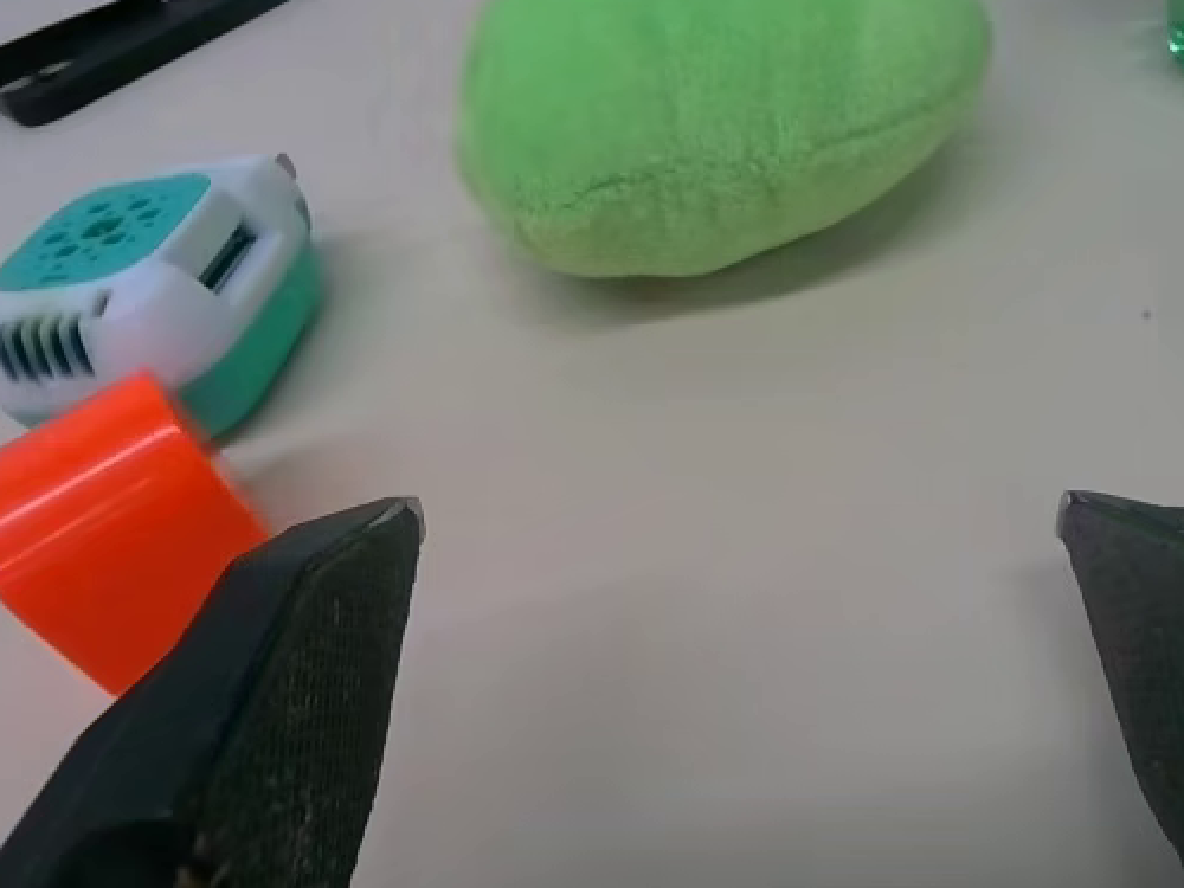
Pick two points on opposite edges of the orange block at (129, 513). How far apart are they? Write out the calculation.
Actual size ≈ 3.7 cm
Opposite edges: (5, 606), (208, 455)
Size in pixels = √((208 − 5)² + (606 − 455)²) = 253 px
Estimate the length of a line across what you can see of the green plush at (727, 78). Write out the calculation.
Actual size ≈ 10.1 cm
Opposite edges: (458, 139), (987, 21)
Size in pixels = √((987 − 458)² + (139 − 21)²) = 542 px
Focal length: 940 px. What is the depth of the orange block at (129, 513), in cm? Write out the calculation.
Distance from the camera = focal length × actual size / size in pixels = 940 × 3.7 / 253 = 13.7 cm
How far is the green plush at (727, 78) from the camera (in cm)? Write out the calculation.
Distance from the camera = focal length × actual size / size in pixels = 940 × 10.1 / 542 = 17.5 cm
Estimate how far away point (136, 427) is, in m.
0.144
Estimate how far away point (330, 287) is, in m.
0.237
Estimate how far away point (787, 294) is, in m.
0.190
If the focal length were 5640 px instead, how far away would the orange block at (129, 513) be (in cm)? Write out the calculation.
Distance from the camera = focal length × actual size / size in pixels = 5640 × 3.7 / 253 = 82.5 cm
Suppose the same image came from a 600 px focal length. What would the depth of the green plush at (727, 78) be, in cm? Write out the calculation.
Distance from the camera = focal length × actual size / size in pixels = 600 × 10.1 / 542 = 11.2 cm
